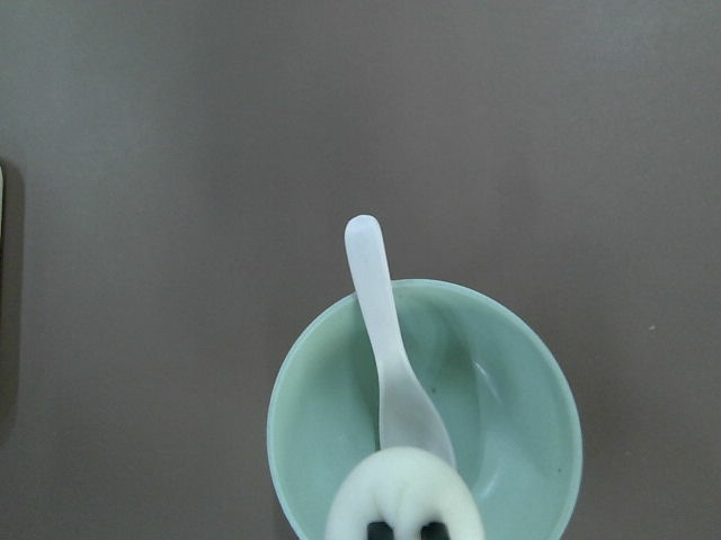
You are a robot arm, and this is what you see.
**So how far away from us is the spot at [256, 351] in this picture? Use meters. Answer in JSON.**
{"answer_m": 0.307}

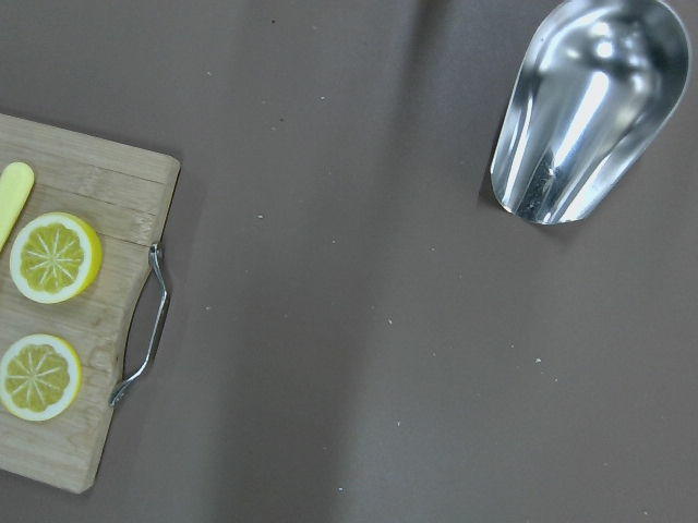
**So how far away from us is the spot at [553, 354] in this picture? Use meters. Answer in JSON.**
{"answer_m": 0.341}

